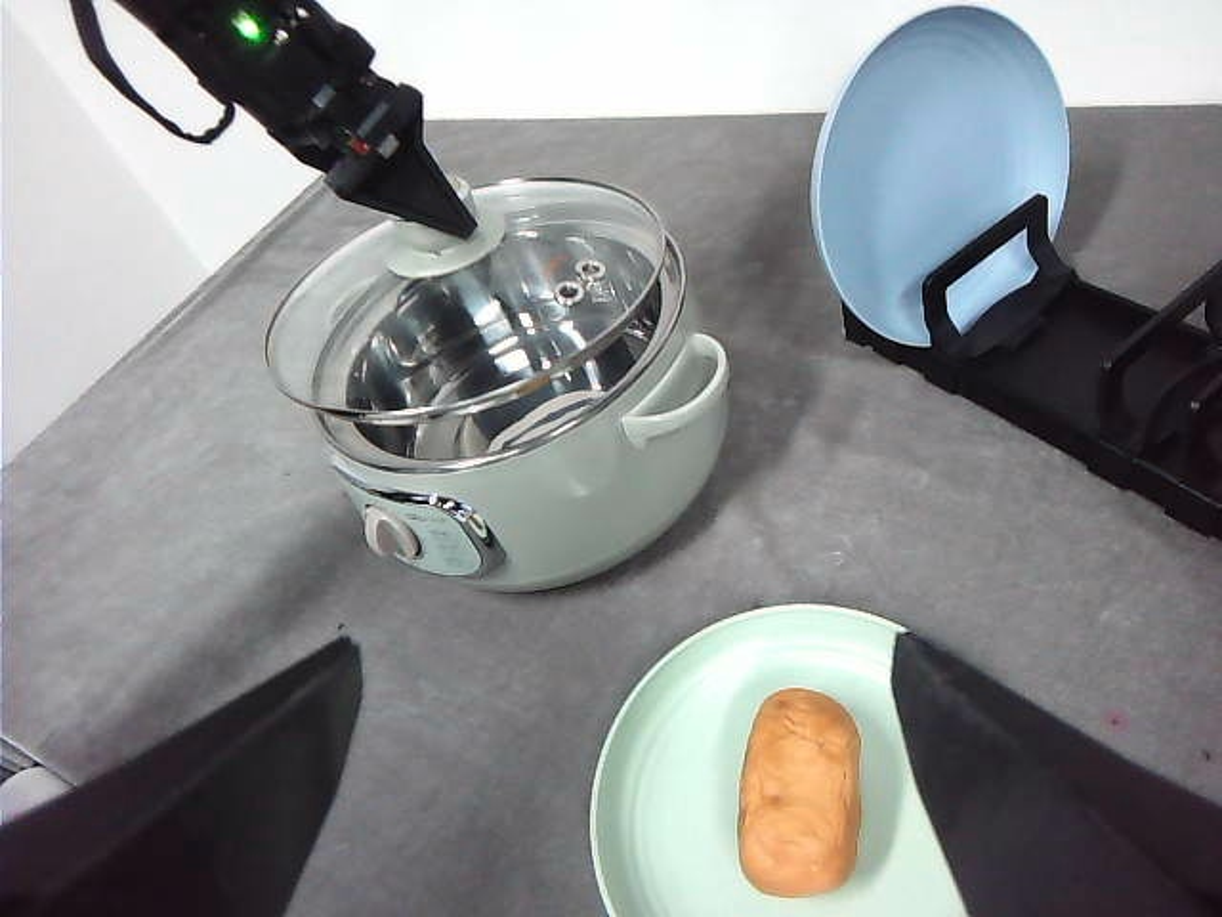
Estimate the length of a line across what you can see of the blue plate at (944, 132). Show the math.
Actual span ≈ 19.0 cm
Opposite edges: (825, 263), (1048, 64)
Apparent span = sqrt((1048 - 825)^2 + (263 - 64)^2) = 299 px
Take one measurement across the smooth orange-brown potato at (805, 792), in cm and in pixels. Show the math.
Actual span ≈ 5.0 cm
Opposite edges: (741, 792), (858, 792)
Apparent span = 858 - 741 = 117 px
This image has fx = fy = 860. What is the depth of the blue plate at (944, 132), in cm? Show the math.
Distance = focal length * actual span / apparent span = 860 * 19.0 / 299 = 54.6 cm
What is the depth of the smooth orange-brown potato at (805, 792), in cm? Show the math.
Distance = focal length * actual span / apparent span = 860 * 5.0 / 117 = 36.8 cm
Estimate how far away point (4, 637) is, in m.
0.660
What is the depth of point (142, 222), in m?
1.503
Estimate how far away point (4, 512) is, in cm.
77.1
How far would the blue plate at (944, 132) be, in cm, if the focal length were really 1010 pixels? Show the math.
Distance = focal length * actual span / apparent span = 1010 * 19.0 / 299 = 64.2 cm
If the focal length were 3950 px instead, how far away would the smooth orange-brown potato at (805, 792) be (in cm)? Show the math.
Distance = focal length * actual span / apparent span = 3950 * 5.0 / 117 = 168.8 cm
